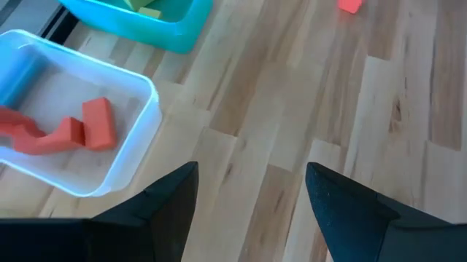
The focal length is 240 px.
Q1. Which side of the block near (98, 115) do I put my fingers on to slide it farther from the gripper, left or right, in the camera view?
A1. right

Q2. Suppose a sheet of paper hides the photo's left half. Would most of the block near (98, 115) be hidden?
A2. yes

